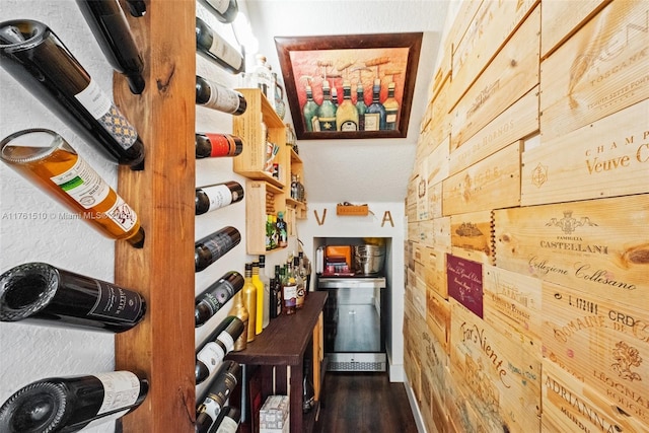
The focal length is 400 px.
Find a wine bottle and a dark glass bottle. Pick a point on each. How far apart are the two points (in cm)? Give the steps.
Wine bottle: at (249, 302), depth ≈ 133.5 cm
Dark glass bottle: at (217, 347), depth ≈ 102.2 cm
Offset across the image ≈ 5.3 cm
Depth offset = 133.5 - 102.2 = 31.3 cm
Distance = √(offset across the image² + depth offset²) = √(5.3² + 31.3²) = 31.7 cm
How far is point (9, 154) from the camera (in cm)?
51.2
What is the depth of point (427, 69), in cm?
191.3
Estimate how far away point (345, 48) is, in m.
1.84
